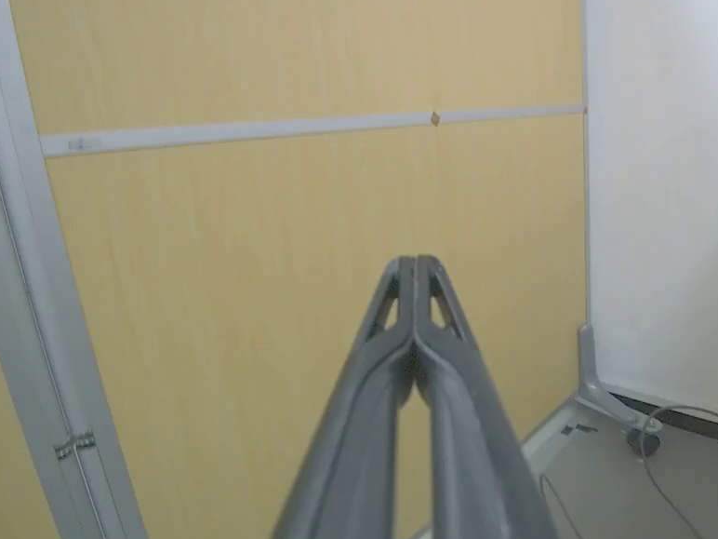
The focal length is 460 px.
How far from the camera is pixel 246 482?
602mm

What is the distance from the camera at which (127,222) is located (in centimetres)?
48.5

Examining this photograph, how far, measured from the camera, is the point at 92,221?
467mm

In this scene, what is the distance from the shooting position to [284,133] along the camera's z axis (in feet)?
1.849

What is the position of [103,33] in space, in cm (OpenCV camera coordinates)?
(-23.7, -21.9, 43.8)

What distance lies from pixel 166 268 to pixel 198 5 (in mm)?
278

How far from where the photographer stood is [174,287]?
1.706 feet

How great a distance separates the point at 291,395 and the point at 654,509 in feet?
2.511

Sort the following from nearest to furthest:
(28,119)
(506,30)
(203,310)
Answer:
(28,119) → (203,310) → (506,30)

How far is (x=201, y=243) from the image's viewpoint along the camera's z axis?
0.529m

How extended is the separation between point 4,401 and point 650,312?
44.63 inches

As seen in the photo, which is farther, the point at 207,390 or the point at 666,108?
the point at 666,108

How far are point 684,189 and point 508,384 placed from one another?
553 mm

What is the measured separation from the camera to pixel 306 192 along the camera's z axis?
592mm

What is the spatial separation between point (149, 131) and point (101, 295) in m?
0.169

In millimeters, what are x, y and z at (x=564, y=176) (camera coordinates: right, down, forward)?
(451, -204, 948)

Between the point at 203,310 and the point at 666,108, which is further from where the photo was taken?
the point at 666,108

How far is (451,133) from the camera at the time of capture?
72.8 centimetres

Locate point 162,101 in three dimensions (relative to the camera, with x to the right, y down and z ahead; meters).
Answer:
(-0.199, -0.171, 0.480)

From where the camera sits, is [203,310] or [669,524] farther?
[669,524]

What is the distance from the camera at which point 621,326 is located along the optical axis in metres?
1.054

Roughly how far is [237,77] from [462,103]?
378 millimetres

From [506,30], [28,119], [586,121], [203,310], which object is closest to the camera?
[28,119]
